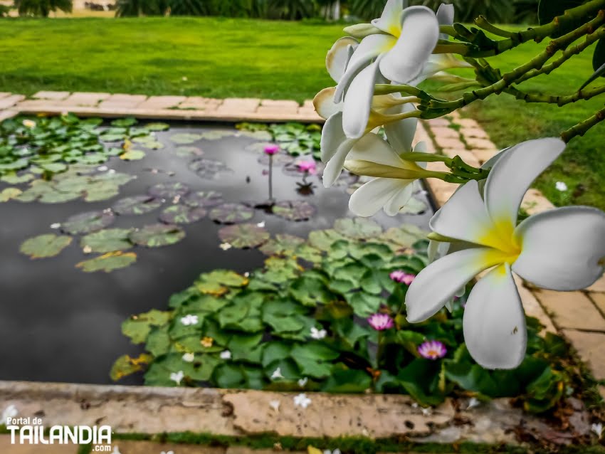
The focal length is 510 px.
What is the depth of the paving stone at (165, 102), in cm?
371.3
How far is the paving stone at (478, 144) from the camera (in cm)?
303.3
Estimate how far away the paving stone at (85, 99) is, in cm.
376.3
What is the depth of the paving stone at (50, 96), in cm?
382.0
